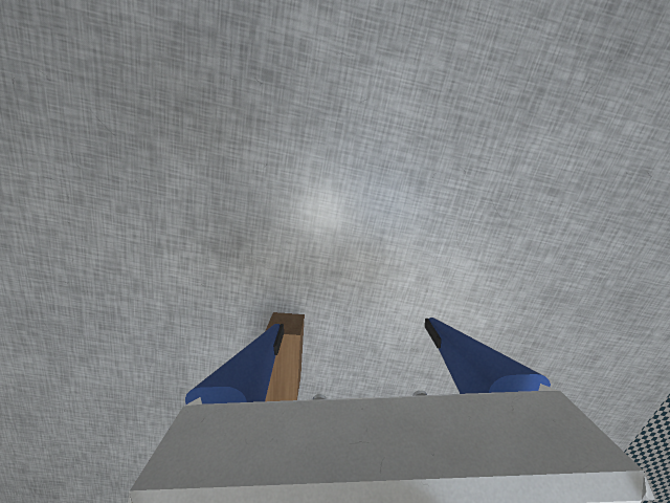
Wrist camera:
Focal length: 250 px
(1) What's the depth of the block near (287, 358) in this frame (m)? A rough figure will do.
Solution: 0.20 meters
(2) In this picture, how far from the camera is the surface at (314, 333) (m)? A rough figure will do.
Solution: 0.23 meters
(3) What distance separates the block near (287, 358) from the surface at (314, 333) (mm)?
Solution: 36 millimeters
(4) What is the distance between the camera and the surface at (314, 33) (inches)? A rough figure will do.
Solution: 6 inches
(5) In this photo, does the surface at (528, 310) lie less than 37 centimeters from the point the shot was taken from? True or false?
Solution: true
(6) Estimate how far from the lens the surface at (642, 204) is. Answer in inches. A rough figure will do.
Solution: 8 inches
